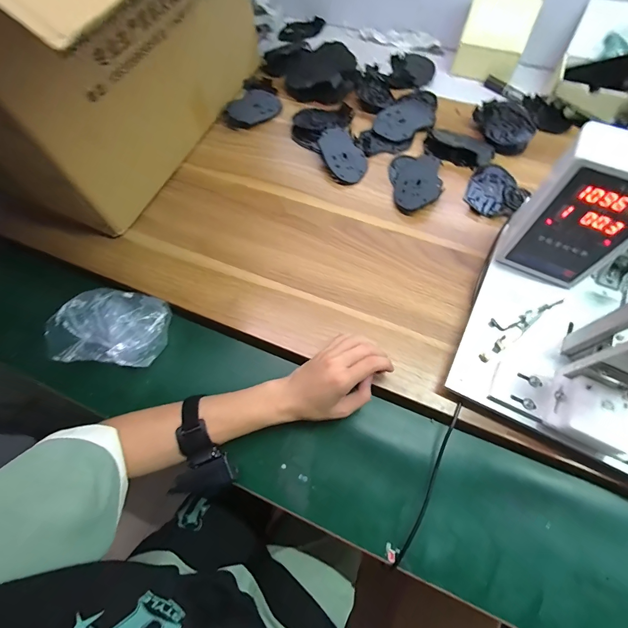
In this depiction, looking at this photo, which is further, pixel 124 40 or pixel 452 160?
pixel 452 160

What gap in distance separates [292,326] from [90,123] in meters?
0.399

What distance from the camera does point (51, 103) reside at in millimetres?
402

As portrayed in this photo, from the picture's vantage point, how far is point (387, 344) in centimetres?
45.3

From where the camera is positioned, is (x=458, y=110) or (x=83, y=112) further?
(x=458, y=110)

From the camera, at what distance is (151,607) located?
0.312 m

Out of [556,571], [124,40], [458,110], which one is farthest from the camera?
[458,110]

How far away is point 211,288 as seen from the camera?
1.639ft

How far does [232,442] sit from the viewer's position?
0.425 metres

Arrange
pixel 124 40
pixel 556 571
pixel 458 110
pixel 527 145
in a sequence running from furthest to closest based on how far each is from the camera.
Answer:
pixel 458 110
pixel 527 145
pixel 124 40
pixel 556 571

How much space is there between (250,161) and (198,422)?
1.467ft

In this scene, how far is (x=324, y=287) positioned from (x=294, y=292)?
46 millimetres

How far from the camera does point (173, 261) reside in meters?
0.527

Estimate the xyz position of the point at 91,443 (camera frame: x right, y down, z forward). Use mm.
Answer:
(-240, 139, 359)

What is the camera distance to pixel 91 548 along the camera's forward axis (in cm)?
32.5

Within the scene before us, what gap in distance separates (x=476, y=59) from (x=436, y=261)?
19.51 inches

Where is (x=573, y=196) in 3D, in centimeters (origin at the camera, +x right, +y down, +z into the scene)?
(27.7, -12.6, 35.7)

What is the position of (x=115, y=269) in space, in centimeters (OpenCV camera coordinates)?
(-31.6, -7.1, 53.2)

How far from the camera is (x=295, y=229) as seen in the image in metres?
0.554

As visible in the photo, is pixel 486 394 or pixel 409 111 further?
pixel 409 111

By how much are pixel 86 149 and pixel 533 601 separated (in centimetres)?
82.1

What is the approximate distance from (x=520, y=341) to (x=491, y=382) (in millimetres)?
69

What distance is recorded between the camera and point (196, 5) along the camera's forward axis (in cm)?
50.8
